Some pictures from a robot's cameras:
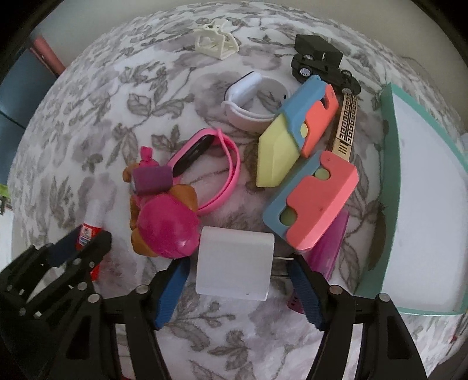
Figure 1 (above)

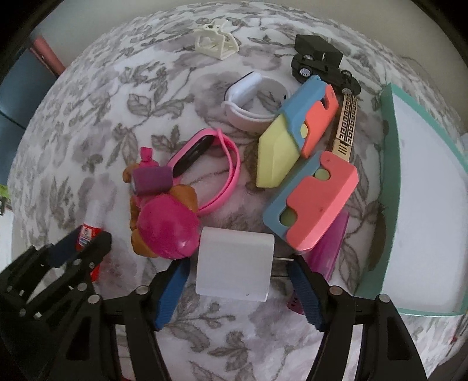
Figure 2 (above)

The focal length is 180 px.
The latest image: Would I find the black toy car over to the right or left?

Right

